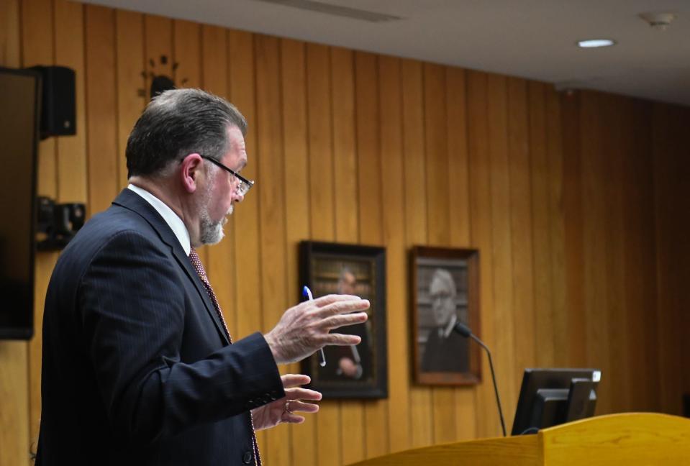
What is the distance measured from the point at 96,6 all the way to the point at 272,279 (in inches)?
70.2

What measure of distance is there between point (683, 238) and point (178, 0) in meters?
5.78

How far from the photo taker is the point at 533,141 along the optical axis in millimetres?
12720

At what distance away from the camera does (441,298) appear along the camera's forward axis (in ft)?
38.3

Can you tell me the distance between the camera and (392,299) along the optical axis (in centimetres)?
1131

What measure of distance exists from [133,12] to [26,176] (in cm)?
143

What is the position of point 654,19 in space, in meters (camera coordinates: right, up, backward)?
(1.54, 1.07, -10.13)

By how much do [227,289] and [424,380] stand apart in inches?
70.3

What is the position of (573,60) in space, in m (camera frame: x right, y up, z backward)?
(1.32, 1.00, -11.75)

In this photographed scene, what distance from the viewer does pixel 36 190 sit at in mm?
8576

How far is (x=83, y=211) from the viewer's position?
8.88 metres

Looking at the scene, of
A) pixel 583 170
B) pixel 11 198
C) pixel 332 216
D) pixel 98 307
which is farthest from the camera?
pixel 583 170

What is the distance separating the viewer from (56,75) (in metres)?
8.78

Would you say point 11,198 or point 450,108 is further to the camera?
point 450,108

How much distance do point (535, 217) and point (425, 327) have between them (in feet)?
4.87

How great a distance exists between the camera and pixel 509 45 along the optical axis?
1116 cm

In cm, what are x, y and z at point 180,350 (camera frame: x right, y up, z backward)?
(-32, -23, -392)

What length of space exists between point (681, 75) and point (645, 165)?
1.50 meters

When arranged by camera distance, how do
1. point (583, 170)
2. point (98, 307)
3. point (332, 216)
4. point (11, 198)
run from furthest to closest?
1. point (583, 170)
2. point (332, 216)
3. point (11, 198)
4. point (98, 307)

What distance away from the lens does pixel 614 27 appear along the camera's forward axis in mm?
10503

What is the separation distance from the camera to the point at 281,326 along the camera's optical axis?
3815 millimetres

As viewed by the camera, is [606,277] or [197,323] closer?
[197,323]
